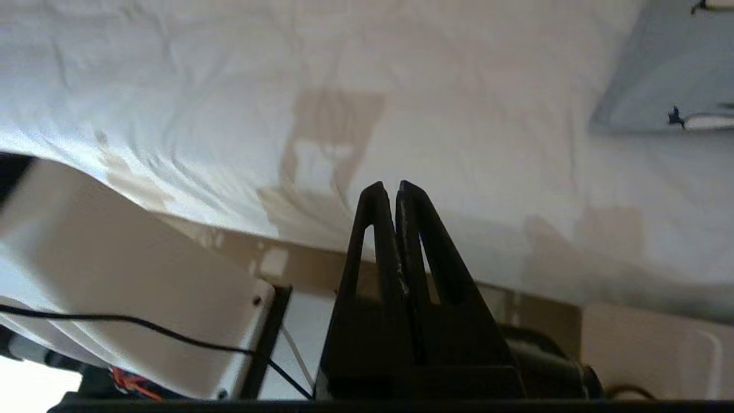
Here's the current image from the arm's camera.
Looking from the camera, how much further away is point column 30, row 367 than point column 167, row 274? Round it. Answer: 0.16m.
